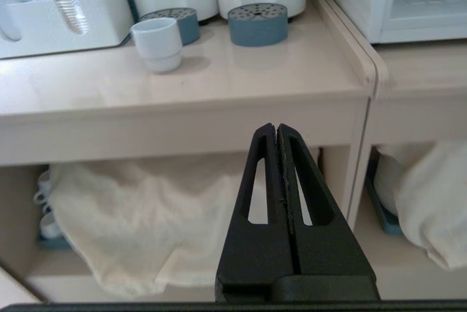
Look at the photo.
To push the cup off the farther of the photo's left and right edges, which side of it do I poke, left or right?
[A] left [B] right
A
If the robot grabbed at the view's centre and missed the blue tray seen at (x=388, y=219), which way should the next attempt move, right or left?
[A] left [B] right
B
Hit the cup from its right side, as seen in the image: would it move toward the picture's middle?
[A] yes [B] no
B
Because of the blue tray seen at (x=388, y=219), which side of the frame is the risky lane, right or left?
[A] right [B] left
A
